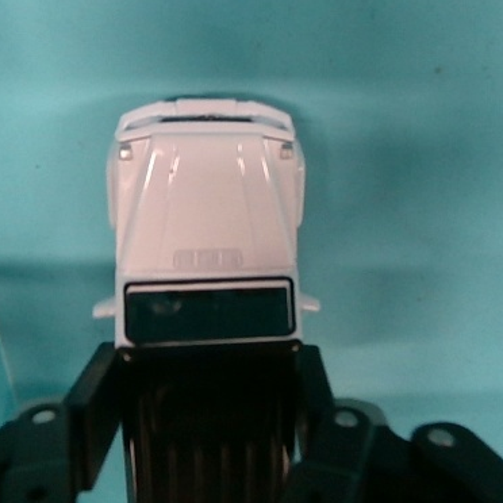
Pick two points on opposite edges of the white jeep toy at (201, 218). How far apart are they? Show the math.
Physical span ≈ 6.3 cm
Edge pixels: (197, 98), (206, 343)
Apparent span = sqrt((206 - 197)^2 + (343 - 98)^2) = 245 px
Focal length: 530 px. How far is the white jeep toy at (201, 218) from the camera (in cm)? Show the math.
Depth = focal length * physical span / apparent span = 530 * 6.3 / 245 = 13.6 cm
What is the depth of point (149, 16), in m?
0.14
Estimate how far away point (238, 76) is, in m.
0.15
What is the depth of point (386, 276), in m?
0.18
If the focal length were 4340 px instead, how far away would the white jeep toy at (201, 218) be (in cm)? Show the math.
Depth = focal length * physical span / apparent span = 4340 * 6.3 / 245 = 111.6 cm
